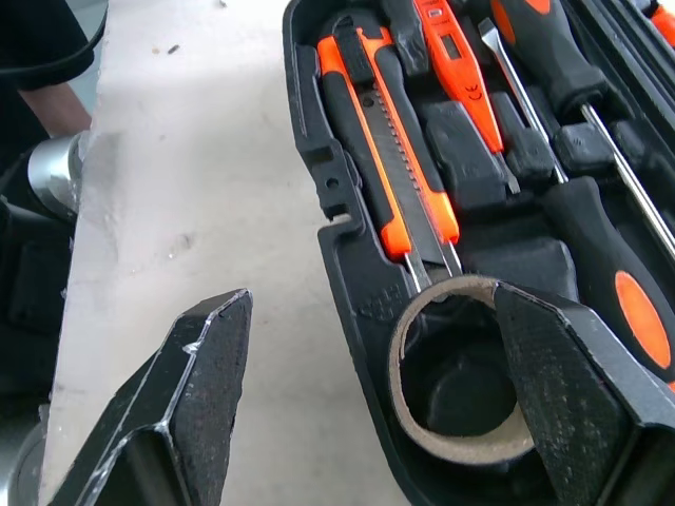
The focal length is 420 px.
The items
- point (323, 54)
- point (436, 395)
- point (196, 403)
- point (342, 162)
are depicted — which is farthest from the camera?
point (323, 54)

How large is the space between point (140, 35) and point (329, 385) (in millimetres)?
221

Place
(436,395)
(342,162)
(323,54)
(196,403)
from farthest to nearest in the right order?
(323,54), (342,162), (436,395), (196,403)

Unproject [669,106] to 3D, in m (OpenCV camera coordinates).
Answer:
(0.124, -0.053, 0.151)

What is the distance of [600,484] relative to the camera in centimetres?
6.4

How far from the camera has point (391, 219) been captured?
0.156m

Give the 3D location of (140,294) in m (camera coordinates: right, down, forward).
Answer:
(-0.079, 0.017, 0.172)

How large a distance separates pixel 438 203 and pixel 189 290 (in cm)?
10.5

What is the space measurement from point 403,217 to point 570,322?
91mm

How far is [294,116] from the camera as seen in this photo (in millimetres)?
173

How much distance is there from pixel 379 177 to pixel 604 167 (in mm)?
84

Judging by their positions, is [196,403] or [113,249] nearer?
[196,403]

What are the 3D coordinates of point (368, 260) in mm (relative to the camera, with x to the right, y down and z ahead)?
(13, 3, 148)

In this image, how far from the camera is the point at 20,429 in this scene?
233 mm

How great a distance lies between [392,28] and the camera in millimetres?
196

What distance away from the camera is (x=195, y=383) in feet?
0.218

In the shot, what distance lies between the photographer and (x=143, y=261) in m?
0.178

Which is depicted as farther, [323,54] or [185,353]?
[323,54]

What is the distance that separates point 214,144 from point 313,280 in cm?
8.6

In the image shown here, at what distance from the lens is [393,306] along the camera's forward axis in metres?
0.140

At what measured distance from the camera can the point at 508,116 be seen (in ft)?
0.556

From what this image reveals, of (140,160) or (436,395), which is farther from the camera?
(140,160)

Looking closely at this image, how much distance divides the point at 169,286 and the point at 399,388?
10.4 centimetres
